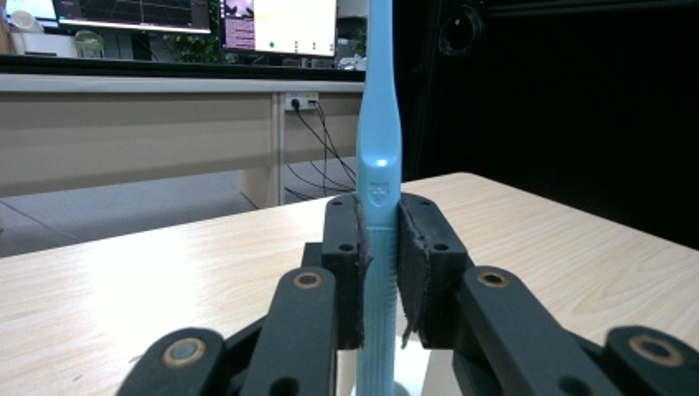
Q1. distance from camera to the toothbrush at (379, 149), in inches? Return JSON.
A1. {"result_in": 3.7}

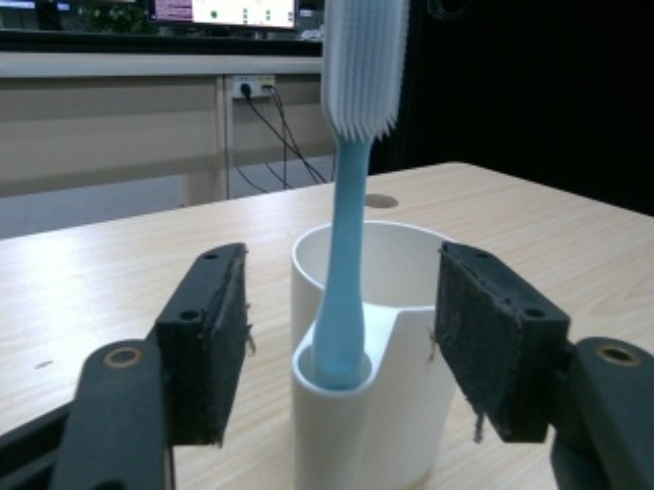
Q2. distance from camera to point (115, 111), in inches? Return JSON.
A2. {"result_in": 54.0}

